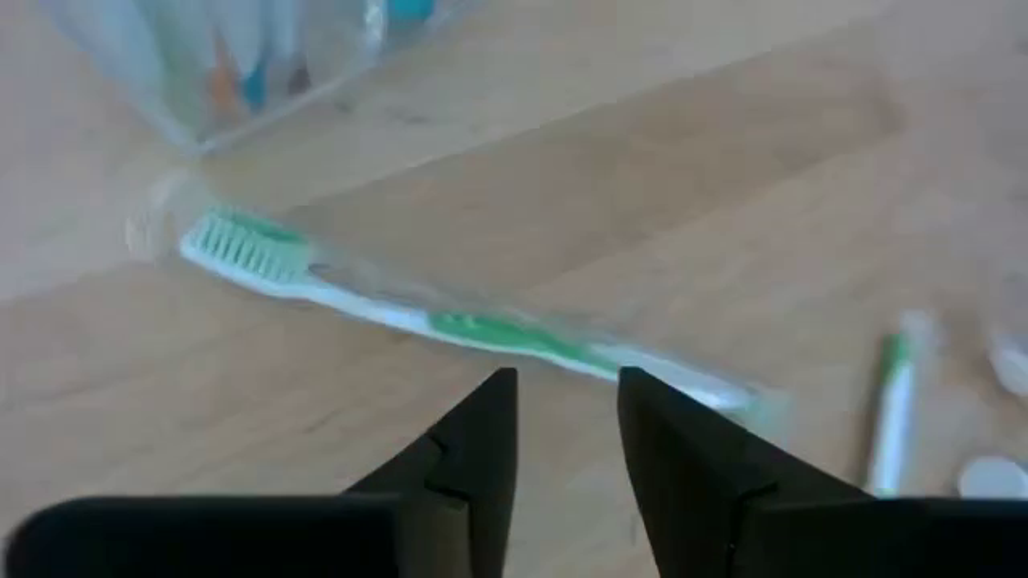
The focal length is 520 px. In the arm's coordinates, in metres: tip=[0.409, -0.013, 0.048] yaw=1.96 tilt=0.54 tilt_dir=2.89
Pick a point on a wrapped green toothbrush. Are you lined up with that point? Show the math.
Wrapped green toothbrush: at (436, 315)
Where the gripper would land: (496, 370)
Gap right in the picture ≈ -0.018 m
Gap up in the picture ≈ 0.016 m
Picture right, in the arm's axes = (cos(yaw), sin(yaw)) = (cos(1.96), sin(1.96)) = (-0.379, 0.925)
Picture up, in the arm's axes = (-sin(yaw), cos(yaw)) = (-0.925, -0.379)
Move = gap right × picture right + gap up × picture up = -0.018 × (-0.379, 0.925) + 0.016 × (-0.925, -0.379) = (-0.008, -0.023) m
New position = tip + move = (0.409, -0.013) + (-0.008, -0.023) = (0.401, -0.036) m
Distance to move = √((-0.008)² + (-0.023)²) = 0.024 m
Lined up (within 0.02 m)? 0.024 ≥ 0.02, so no
